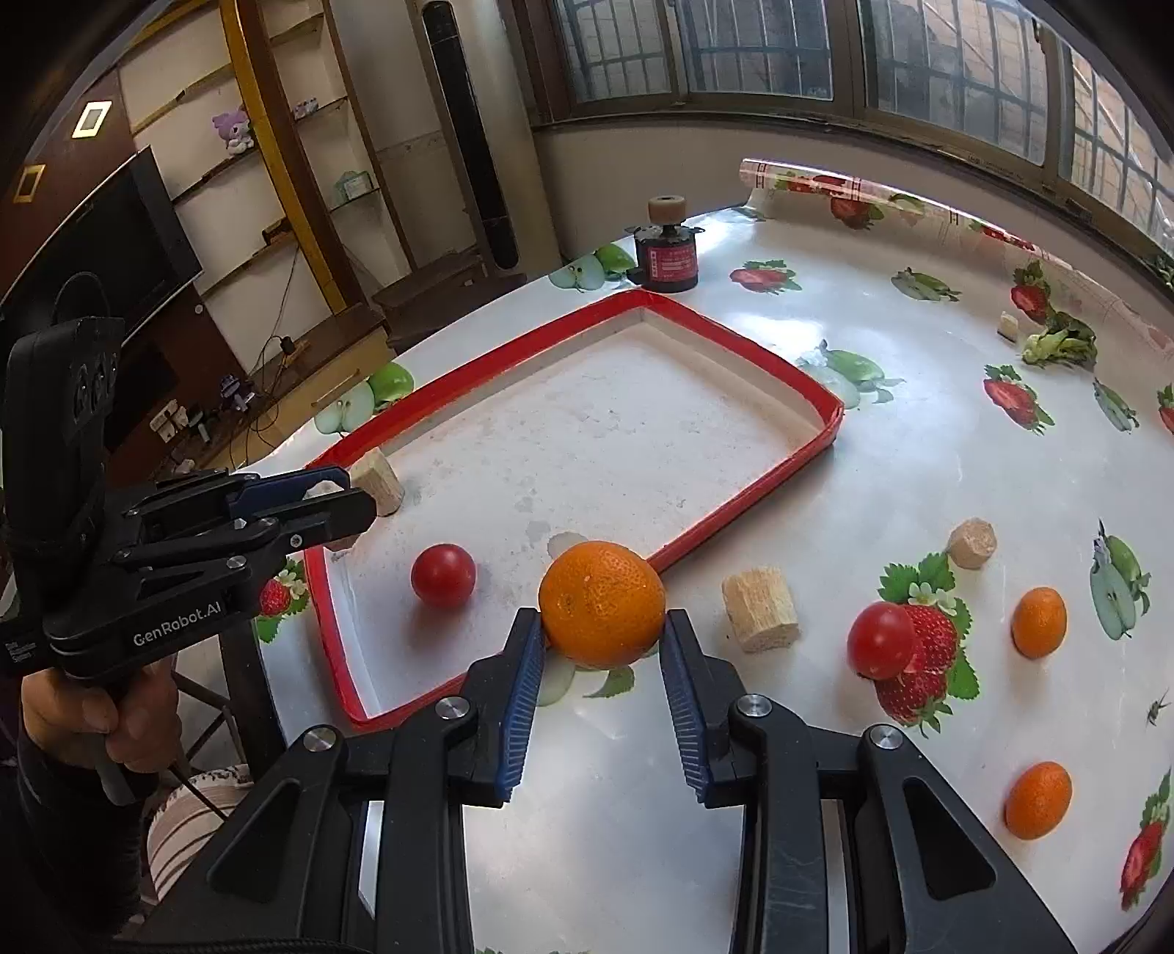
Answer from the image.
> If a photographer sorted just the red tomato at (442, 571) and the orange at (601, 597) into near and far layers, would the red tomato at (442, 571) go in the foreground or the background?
the background
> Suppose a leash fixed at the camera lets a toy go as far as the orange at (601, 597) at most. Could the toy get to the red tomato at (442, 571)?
no
